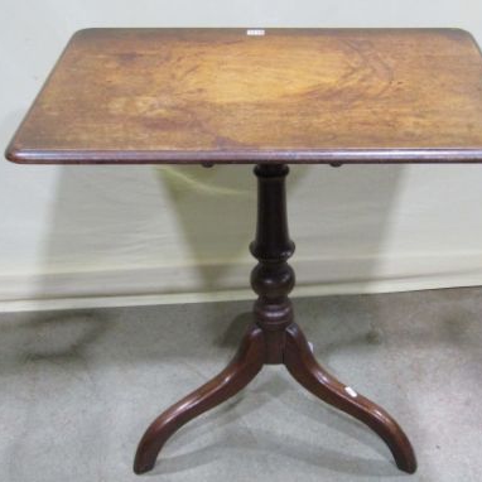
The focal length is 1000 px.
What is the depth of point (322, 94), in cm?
147.9
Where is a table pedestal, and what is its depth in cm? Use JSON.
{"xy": [273, 341], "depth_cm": 179.6}
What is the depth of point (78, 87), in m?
1.496
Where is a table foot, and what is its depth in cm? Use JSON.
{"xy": [202, 399], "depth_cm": 182.5}
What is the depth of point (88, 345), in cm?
211.4
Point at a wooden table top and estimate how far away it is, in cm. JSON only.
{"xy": [271, 97], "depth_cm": 146.9}
